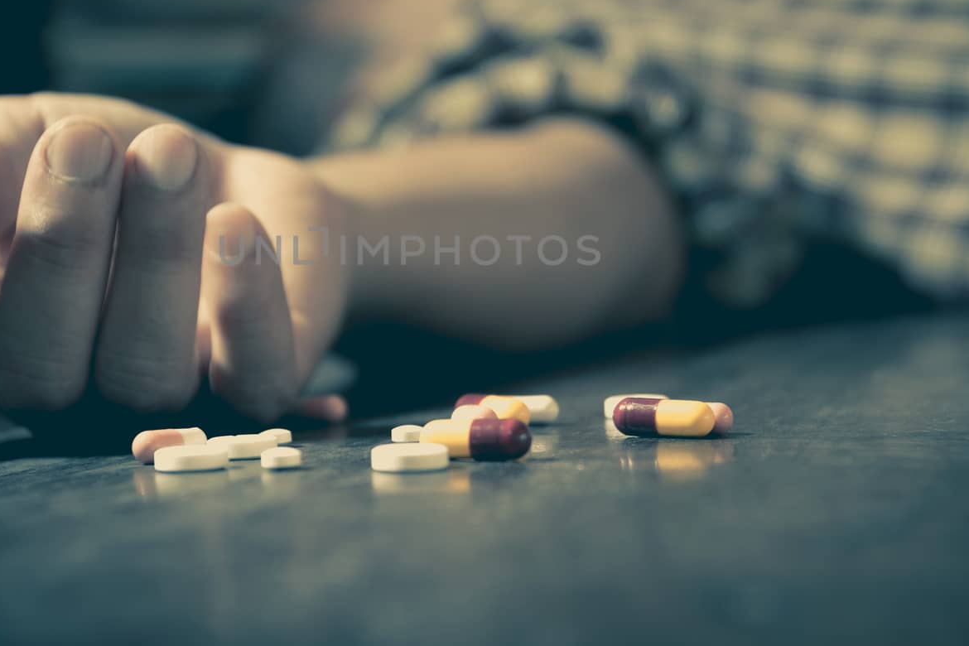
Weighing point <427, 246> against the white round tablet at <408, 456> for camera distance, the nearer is the white round tablet at <408, 456>.
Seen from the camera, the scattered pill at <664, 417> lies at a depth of three hundred twenty-three millimetres.
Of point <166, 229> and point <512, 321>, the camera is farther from point <512, 321>.
